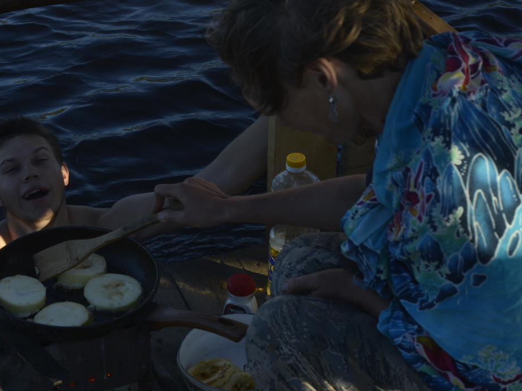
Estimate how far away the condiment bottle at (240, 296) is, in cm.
264.3
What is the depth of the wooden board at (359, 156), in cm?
350.6
